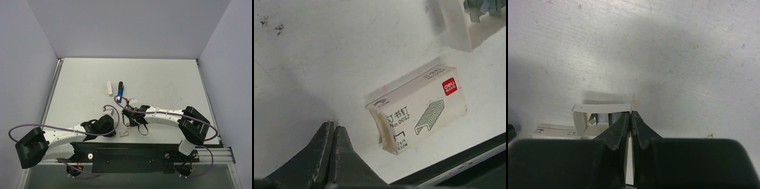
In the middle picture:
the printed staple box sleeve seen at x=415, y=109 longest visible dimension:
0.053 m.
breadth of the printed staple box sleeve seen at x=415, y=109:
0.032 m.
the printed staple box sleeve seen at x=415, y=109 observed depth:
0.152 m.
